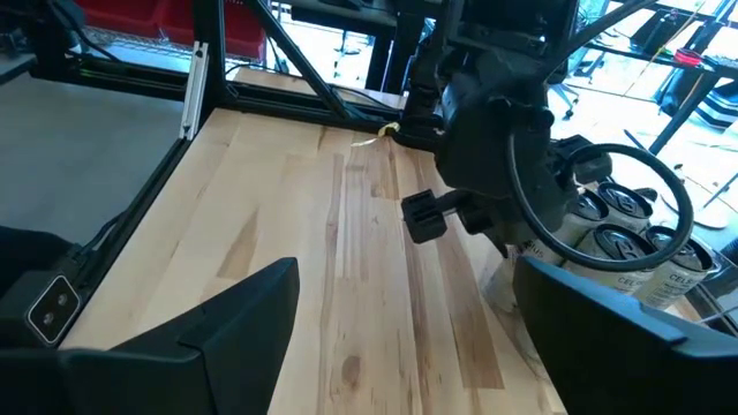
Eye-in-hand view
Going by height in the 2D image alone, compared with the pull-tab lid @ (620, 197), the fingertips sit lower.
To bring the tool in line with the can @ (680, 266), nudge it right.
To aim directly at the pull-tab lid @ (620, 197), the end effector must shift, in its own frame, down.
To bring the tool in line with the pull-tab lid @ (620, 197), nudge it right.
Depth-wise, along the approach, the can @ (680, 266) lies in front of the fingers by 14.5 cm.
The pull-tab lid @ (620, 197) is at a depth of 32.4 cm.
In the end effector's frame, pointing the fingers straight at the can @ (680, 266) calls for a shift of 21.3 cm right and 8.0 cm down.
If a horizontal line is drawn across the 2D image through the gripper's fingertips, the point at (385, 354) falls below it.
